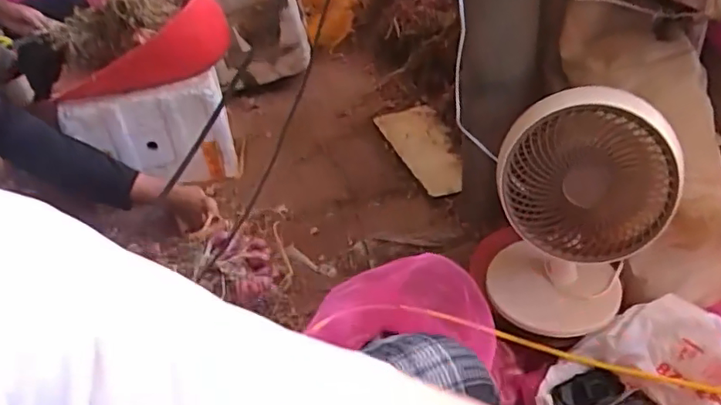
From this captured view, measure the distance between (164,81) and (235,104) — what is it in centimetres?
52.8

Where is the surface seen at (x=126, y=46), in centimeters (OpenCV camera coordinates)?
(-55.8, -37.3, 136.8)

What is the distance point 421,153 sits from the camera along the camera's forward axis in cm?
162.0

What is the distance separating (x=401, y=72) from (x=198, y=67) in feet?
2.65

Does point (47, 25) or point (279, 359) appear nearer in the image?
point (279, 359)

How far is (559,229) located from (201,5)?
3.231 feet

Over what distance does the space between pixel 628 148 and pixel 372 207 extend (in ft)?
2.90

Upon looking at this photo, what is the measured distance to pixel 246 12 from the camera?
1.79 meters

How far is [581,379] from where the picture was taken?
2.896 feet

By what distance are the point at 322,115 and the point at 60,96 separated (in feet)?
2.51

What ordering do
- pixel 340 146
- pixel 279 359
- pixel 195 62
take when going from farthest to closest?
pixel 340 146 → pixel 195 62 → pixel 279 359

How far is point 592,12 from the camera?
3.168 ft

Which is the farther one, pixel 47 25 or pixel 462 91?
pixel 47 25

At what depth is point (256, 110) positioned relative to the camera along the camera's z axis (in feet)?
6.31

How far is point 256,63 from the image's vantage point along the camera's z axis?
193.8cm

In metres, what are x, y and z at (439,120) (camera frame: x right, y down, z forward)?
(0.243, -0.251, 1.748)

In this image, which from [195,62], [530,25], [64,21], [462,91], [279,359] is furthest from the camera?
[64,21]

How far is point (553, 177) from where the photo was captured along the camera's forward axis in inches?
31.28

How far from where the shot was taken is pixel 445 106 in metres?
1.73

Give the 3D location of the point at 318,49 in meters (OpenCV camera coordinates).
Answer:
(-0.159, -0.581, 2.169)

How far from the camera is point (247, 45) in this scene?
1845mm

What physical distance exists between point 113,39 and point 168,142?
0.28 meters

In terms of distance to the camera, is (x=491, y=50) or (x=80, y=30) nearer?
(x=491, y=50)
